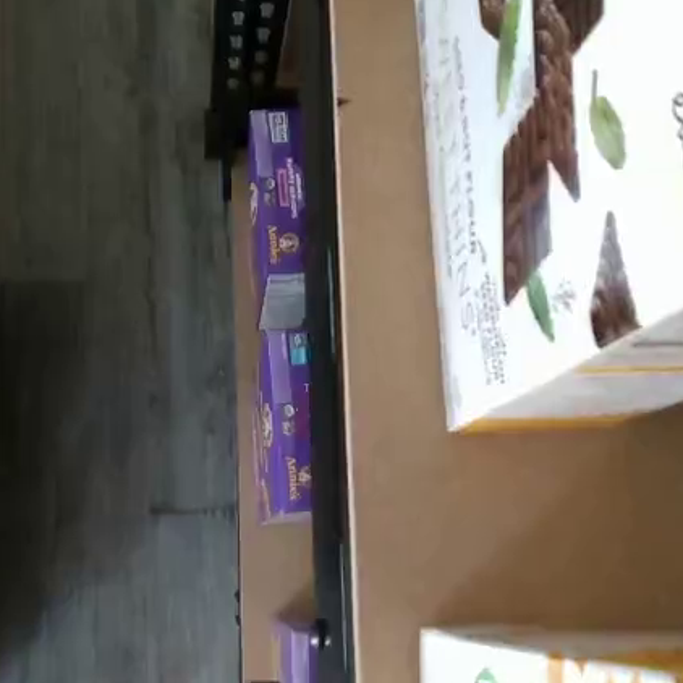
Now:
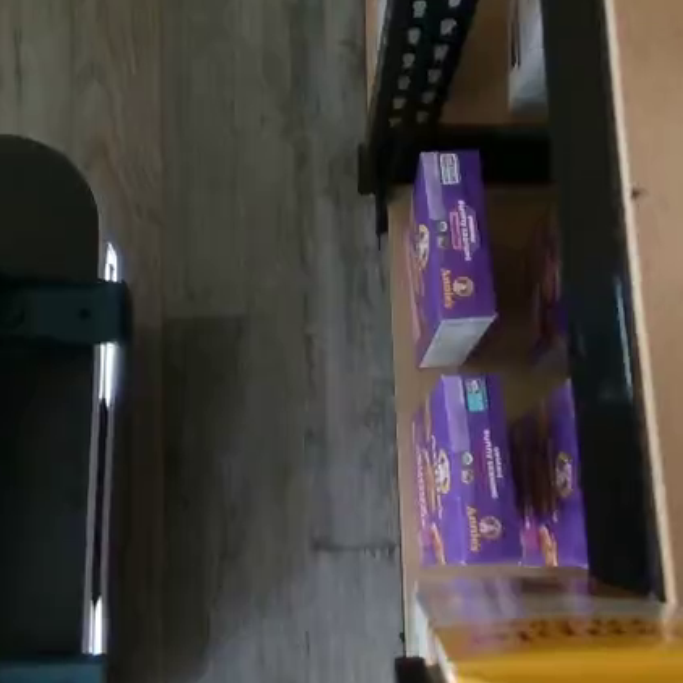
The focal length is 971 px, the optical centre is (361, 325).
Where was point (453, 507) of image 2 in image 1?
[275, 458]
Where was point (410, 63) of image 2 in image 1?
[240, 22]
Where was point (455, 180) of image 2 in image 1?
[284, 138]
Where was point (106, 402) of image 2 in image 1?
out of view
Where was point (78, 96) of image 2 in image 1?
out of view
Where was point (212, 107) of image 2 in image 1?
[55, 67]
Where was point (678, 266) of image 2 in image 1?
[377, 170]
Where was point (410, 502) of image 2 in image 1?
[248, 462]
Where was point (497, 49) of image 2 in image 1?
hidden
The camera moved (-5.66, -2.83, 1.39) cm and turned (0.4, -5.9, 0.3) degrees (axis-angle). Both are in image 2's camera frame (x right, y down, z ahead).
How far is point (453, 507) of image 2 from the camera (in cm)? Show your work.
Same point in image 1: (275, 458)
Lens distortion: small
Without the rotation = (275, 458) rotated by (-0.4, 5.9, -0.3) degrees = (376, 465)
Parallax in x = 376 − 453 = -77 px
Pixels from centre = 376 − 361 = 15 px
Depth = (focal length × move right − pixels from centre × move ahead) / parallax = (971 × (-5.66) − 15 × 1.39) / (-77) = (-5495.86 − 20.85) / (-77) = -5516.71 / (-77) = 71.6 cm
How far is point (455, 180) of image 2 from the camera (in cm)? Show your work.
Same point in image 1: (284, 138)
Lens distortion: small
Without the rotation = (284, 138) rotated by (-0.4, 5.9, -0.3) degrees = (383, 146)
Parallax in x = 383 − 455 = -72 px
Pixels from centre = 383 − 361 = 22 px
Depth = (focal length × move right − pixels from centre × move ahead) / parallax = (971 × (-5.66) − 22 × 1.39) / (-72) = (-5495.86 − 30.58) / (-72) = -5526.44 / (-72) = 76.8 cm
